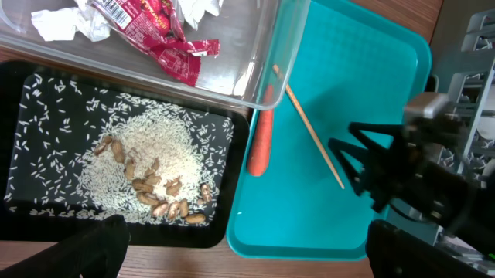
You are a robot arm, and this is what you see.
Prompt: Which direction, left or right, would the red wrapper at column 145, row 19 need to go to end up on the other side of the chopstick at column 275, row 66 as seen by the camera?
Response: Right

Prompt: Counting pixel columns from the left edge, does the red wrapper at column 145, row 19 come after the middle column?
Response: No

